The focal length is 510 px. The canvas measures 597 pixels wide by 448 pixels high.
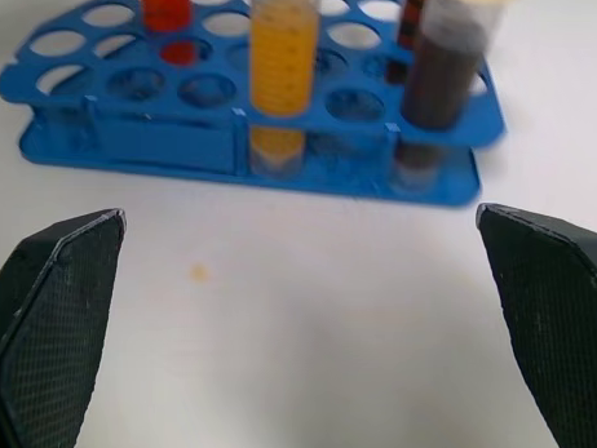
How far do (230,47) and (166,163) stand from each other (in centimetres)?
7.4

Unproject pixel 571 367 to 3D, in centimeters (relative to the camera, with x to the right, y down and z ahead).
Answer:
(3.8, 2.0, 7.6)

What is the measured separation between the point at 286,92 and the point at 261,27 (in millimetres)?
31

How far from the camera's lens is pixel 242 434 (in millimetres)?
182

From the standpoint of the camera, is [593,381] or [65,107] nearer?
[593,381]

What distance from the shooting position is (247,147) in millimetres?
248

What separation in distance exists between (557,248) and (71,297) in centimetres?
7.2

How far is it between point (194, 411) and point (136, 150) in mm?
127

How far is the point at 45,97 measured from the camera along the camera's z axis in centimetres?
23.1

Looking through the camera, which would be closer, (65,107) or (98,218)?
(98,218)

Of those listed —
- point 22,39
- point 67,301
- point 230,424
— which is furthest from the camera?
point 22,39

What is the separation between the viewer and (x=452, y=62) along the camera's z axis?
0.21 m

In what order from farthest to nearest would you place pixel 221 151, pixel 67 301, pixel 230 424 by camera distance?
pixel 221 151, pixel 230 424, pixel 67 301

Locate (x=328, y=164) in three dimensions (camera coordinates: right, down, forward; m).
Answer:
(0.015, -0.031, 0.267)

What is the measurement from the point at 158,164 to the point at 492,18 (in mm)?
166

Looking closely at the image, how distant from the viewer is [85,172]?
0.26m

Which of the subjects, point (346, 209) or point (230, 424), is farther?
point (346, 209)

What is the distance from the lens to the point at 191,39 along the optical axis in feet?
0.89

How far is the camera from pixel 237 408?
0.19 metres

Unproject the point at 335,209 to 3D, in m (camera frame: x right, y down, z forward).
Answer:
(0.018, -0.007, 0.256)

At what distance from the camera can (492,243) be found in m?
0.10

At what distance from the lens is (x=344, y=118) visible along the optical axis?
0.805ft

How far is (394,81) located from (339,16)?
61mm
